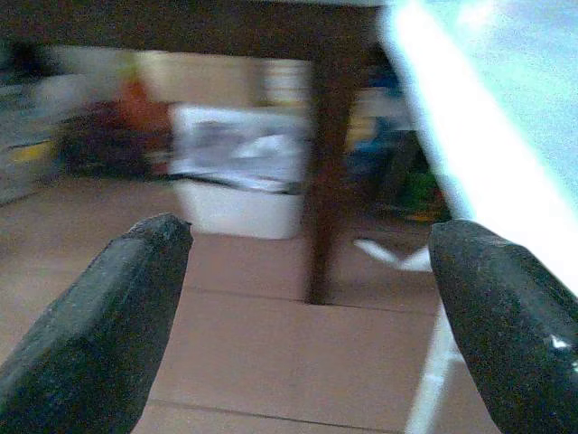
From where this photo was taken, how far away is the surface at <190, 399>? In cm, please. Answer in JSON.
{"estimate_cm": 76.3}
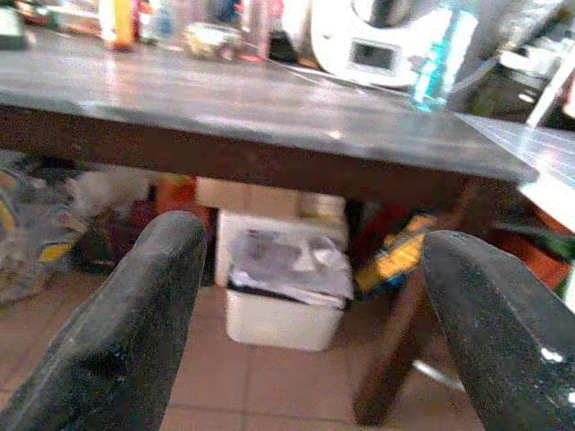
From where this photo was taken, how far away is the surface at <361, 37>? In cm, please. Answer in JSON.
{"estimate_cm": 80.9}
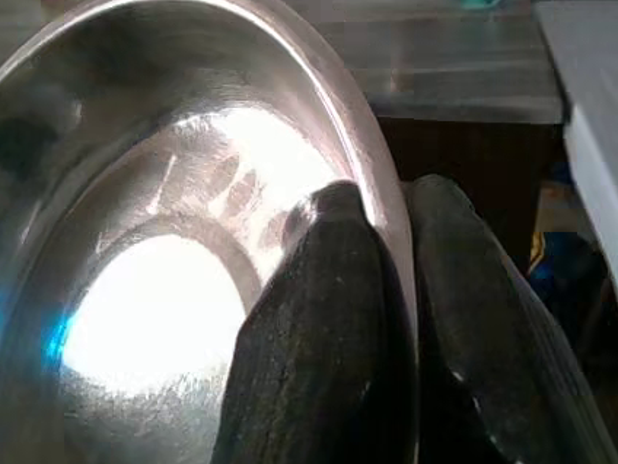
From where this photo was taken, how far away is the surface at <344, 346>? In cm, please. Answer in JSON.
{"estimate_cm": 6.1}
